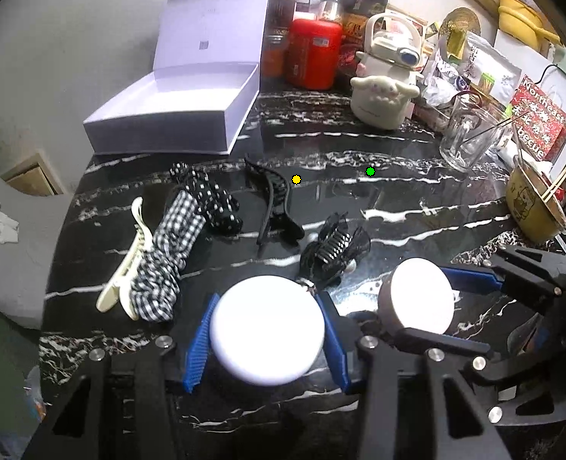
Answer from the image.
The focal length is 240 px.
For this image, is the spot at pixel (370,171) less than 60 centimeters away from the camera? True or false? True
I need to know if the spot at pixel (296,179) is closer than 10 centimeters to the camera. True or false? False
